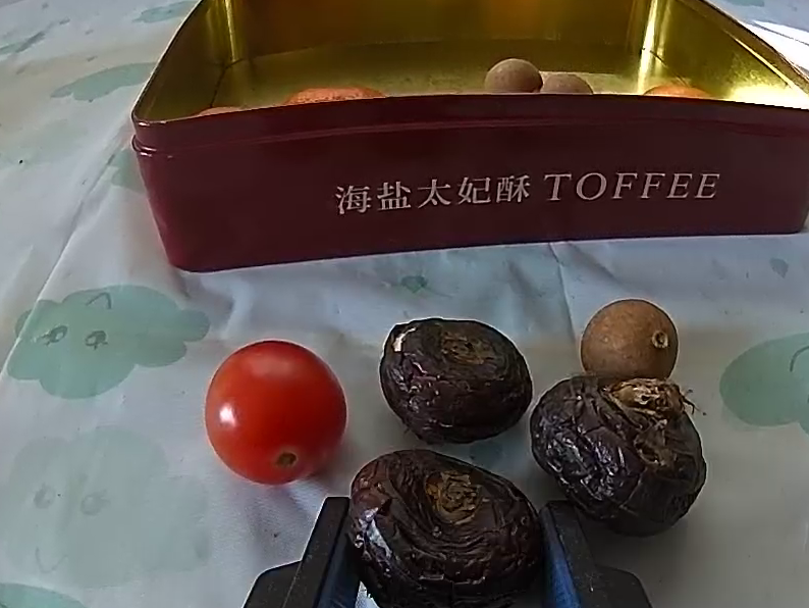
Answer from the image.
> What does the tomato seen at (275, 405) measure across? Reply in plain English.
About 3.0 cm, judging by the image.
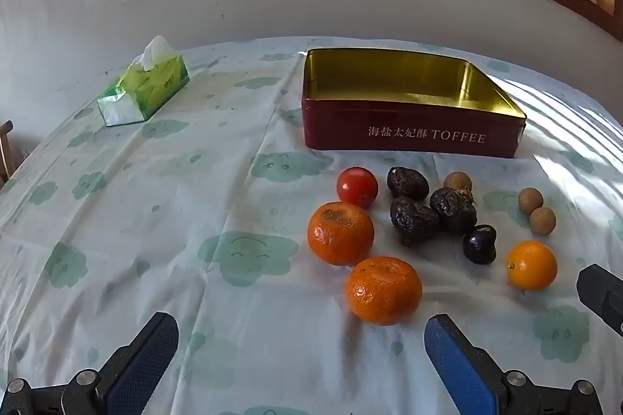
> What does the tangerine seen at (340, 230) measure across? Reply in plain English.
About 4.1 cm, judging by the image.
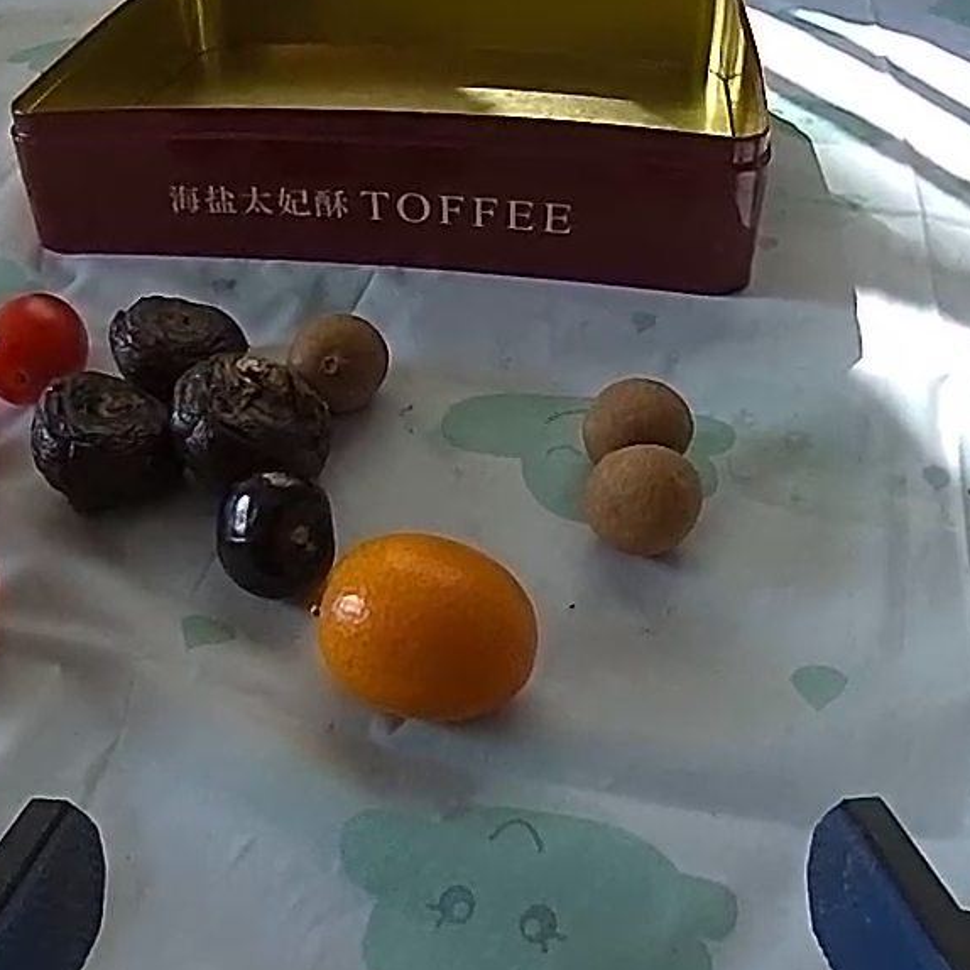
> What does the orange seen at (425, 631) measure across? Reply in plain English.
About 4.0 cm, judging by the image.
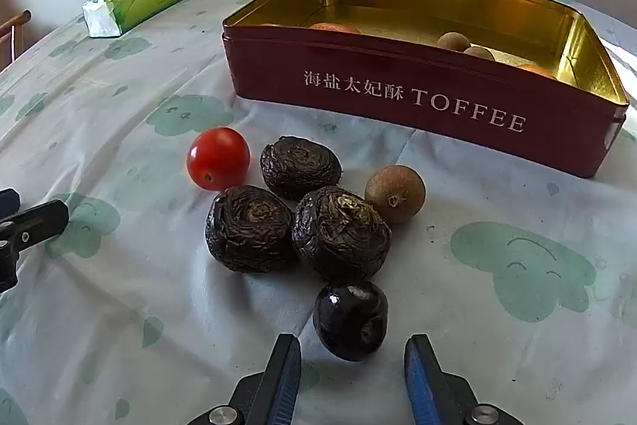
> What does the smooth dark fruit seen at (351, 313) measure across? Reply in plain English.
About 2.4 cm, judging by the image.
